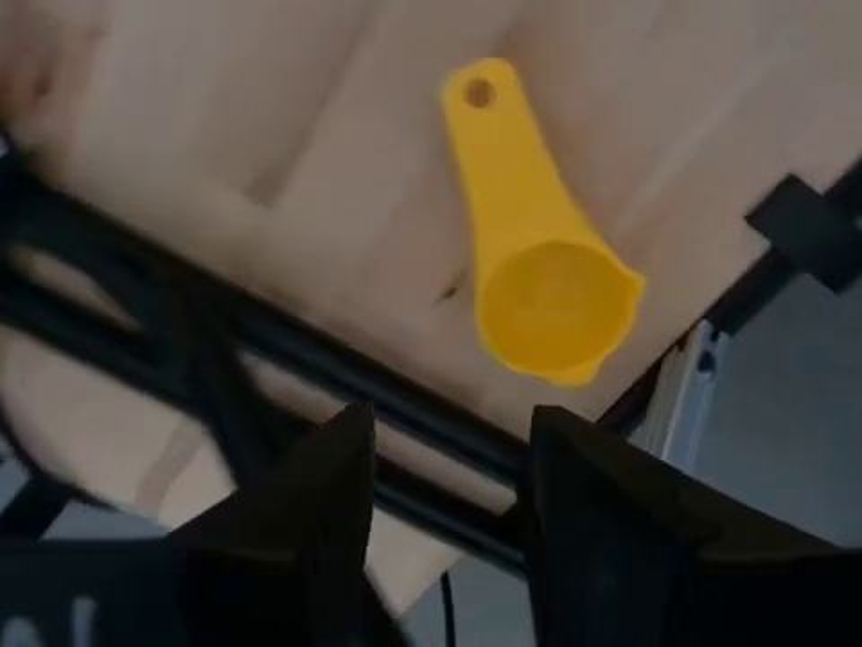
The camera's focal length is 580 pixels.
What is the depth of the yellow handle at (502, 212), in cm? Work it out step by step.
Physical span ~ 12.7 cm
Edge pixels: (447, 122), (599, 368)
Span in the image = sqrt((599 - 447)**2 + (368 - 122)**2) = 289 px
Depth = focal length * physical span / span in the image = 580 * 12.7 / 289 = 25.5 cm
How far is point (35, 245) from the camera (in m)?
0.262
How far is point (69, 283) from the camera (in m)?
0.291
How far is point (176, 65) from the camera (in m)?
0.240
